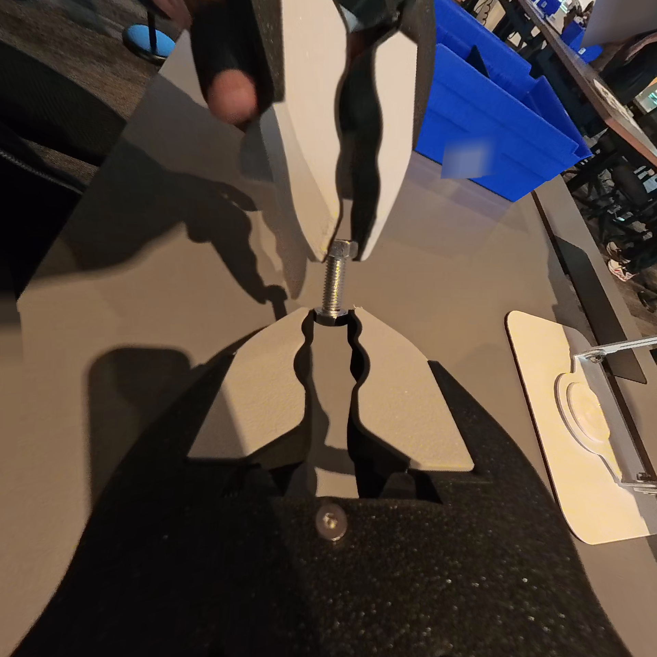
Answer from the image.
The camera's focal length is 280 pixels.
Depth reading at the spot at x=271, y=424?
7.1 cm
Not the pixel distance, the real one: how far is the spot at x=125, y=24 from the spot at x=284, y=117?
211.9 cm
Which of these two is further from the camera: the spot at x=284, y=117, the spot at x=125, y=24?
the spot at x=125, y=24
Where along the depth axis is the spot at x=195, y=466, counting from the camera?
6.2 cm
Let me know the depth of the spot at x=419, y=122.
12.9 cm
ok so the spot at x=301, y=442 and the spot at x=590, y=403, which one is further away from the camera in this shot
the spot at x=590, y=403
